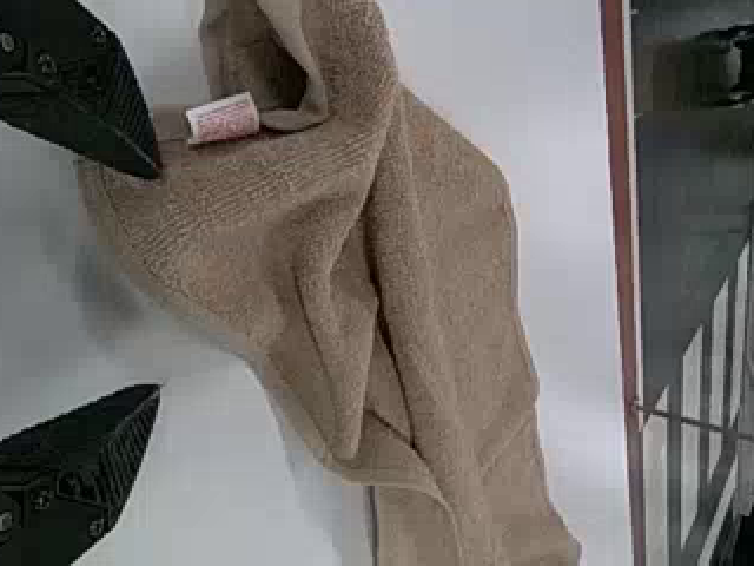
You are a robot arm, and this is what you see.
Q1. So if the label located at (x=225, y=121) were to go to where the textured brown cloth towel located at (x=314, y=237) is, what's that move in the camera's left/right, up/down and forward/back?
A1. right: 3.3cm, then down: 4.3cm, then forward: 3.1cm

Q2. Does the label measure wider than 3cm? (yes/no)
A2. no

